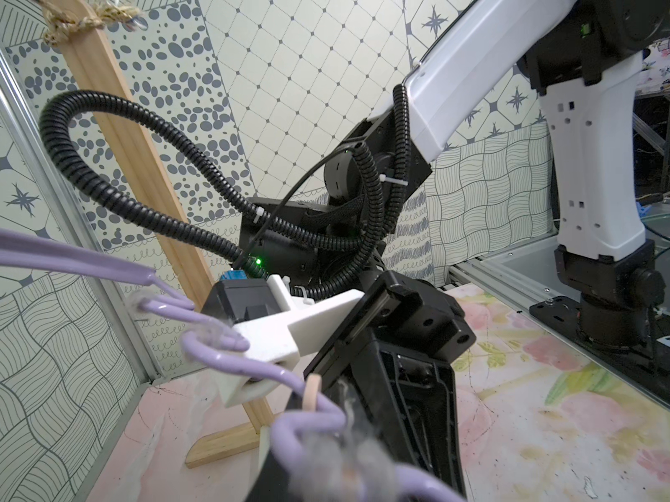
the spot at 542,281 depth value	57.2 cm
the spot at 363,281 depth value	19.9 cm
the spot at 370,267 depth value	21.2 cm
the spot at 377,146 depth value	21.5 cm
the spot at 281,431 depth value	7.1 cm
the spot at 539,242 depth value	70.1 cm
